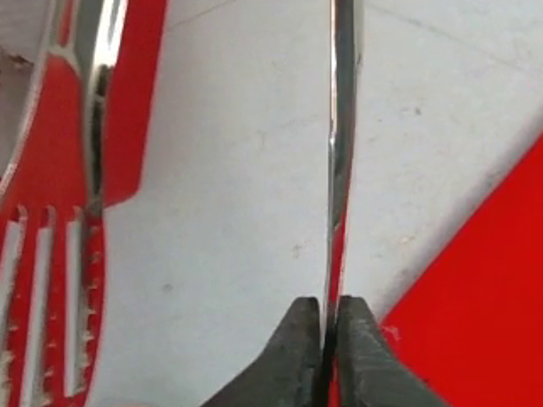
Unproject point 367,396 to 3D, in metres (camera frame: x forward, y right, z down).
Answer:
(0.089, 0.012, 0.024)

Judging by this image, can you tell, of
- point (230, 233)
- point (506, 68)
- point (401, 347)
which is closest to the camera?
point (506, 68)

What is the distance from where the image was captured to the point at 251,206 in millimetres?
356

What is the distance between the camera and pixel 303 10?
32.3cm

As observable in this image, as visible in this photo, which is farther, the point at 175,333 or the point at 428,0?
the point at 175,333

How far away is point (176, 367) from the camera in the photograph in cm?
39.6

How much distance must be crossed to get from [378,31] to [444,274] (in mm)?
111

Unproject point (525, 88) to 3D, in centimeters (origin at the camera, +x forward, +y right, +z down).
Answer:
(29.3, 10.5, -4.7)

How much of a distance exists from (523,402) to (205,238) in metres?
0.172

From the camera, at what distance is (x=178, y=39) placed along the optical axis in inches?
13.78

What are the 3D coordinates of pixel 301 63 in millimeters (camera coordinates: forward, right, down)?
(329, 14, -63)

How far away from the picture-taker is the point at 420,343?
33.4 cm

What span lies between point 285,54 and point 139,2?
0.067m

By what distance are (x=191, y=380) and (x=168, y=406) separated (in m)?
0.024

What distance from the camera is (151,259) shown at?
386 mm

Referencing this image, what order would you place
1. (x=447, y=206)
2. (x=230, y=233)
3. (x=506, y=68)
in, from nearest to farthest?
(x=506, y=68)
(x=447, y=206)
(x=230, y=233)

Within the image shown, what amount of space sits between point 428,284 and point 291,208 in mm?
74

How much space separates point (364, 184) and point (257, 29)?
86 millimetres

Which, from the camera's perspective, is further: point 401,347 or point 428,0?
point 401,347

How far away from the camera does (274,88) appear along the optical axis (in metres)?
0.337

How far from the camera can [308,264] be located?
351mm

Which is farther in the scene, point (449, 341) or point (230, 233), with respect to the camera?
point (230, 233)

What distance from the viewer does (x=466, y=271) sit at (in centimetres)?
31.8
